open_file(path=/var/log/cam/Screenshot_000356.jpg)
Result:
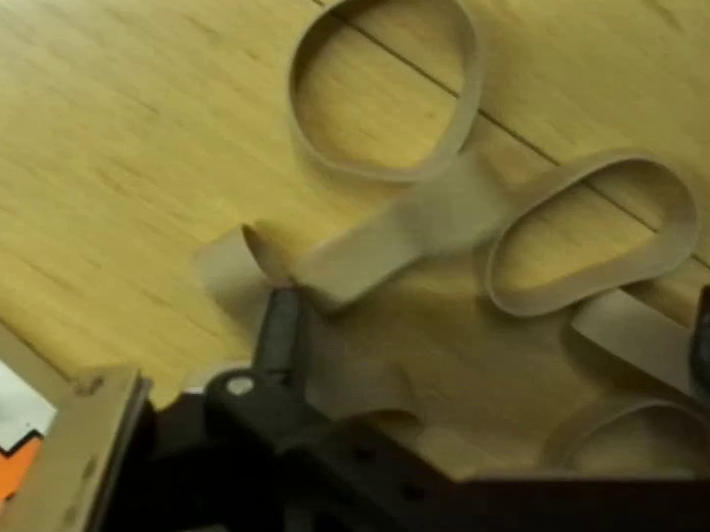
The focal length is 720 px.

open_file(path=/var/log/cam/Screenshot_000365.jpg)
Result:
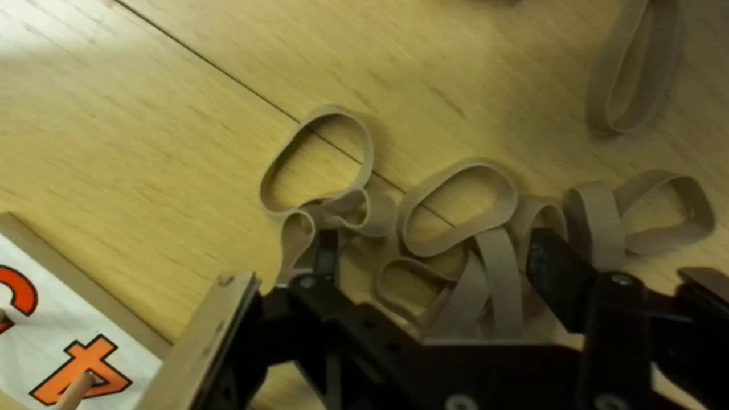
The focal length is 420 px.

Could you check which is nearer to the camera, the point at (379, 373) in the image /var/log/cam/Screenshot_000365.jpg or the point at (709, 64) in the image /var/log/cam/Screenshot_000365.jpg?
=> point at (379, 373) in the image /var/log/cam/Screenshot_000365.jpg
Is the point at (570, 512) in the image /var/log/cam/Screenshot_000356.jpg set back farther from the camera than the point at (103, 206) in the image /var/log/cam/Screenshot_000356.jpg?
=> No.
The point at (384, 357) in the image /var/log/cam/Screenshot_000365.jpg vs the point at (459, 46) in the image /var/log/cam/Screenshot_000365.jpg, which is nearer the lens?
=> point at (384, 357) in the image /var/log/cam/Screenshot_000365.jpg
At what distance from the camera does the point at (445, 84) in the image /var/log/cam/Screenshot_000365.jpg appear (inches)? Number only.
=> 6.3
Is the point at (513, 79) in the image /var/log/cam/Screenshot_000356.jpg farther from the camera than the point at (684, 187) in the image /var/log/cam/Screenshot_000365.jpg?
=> No.
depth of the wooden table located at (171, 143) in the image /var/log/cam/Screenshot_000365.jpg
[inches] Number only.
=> 6.1
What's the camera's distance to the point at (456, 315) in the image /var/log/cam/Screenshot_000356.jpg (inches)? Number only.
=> 6.7
